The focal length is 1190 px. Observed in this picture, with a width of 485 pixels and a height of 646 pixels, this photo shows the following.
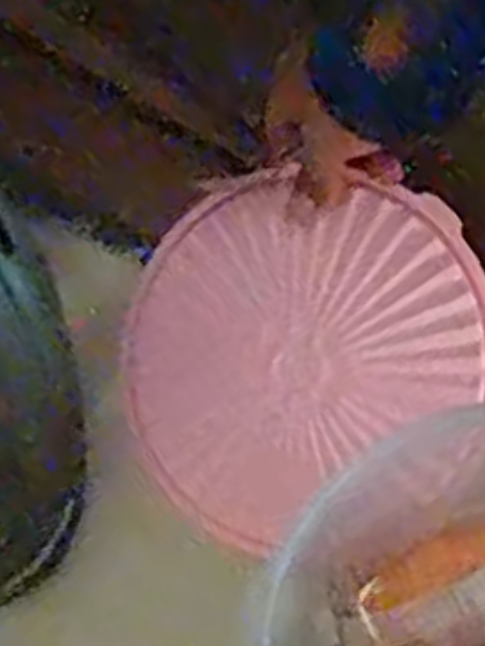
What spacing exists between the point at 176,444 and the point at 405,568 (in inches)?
6.42

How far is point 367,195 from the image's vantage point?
61.1 centimetres

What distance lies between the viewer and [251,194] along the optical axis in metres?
0.630

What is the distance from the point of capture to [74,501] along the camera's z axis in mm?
643

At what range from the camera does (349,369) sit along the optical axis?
601mm

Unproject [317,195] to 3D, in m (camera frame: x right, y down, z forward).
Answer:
(0.038, -0.063, 0.612)

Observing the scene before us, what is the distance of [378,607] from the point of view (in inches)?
20.79

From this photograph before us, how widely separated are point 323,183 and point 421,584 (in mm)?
207

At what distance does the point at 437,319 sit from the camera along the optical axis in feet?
1.967

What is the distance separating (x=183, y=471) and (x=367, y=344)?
4.92 inches

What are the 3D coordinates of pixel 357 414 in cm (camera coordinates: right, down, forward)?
(5.8, 4.6, 60.1)

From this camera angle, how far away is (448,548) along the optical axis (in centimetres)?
53.6

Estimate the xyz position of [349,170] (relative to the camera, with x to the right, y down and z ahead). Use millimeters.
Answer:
(54, -74, 608)

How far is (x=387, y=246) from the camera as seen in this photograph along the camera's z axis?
60.9cm

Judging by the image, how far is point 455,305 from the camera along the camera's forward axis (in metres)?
0.599
